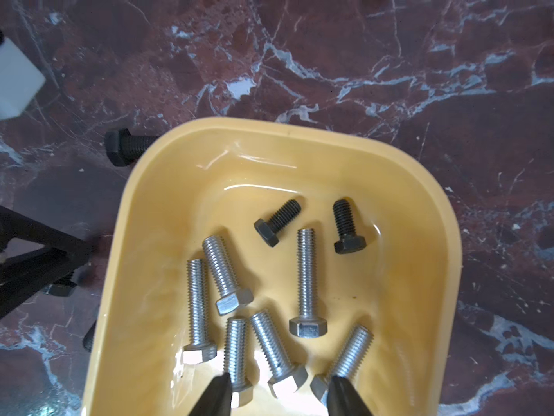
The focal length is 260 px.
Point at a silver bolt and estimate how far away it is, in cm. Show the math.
Location: (236, 296)
Opposite edges: (209, 237), (237, 308)
Size in pixels = √((237 - 209)² + (308 - 237)²) = 76 px
Real size ≈ 4.9 cm
Depth = focal length · real size / size in pixels = 260 · 4.9 / 76 = 16.8 cm
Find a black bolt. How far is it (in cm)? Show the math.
Location: (267, 229)
Opposite edges: (261, 236), (299, 204)
Size in pixels = √((299 - 261)² + (236 - 204)²) = 50 px
Real size ≈ 3.3 cm
Depth = focal length · real size / size in pixels = 260 · 3.3 / 50 = 17.2 cm
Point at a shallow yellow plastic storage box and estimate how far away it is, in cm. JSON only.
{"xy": [220, 172], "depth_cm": 17.8}
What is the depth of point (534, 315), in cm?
16.9
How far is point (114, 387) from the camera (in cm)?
14.7
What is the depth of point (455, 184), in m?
0.18
